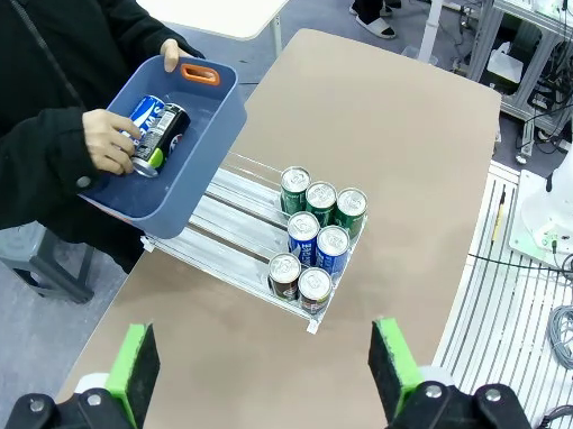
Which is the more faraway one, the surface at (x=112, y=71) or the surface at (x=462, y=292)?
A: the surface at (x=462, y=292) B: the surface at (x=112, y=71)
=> A
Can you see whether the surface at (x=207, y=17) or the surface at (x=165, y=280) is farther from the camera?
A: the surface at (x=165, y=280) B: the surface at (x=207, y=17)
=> B
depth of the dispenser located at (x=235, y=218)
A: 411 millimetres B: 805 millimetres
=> B
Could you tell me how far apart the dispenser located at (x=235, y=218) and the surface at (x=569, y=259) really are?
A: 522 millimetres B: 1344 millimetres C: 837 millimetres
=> C
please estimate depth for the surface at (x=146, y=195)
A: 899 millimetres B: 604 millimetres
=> B
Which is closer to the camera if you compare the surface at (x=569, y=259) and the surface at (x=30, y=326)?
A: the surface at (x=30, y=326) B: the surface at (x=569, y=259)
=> B
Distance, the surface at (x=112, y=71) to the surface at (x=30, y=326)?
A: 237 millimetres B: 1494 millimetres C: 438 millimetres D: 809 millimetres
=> B
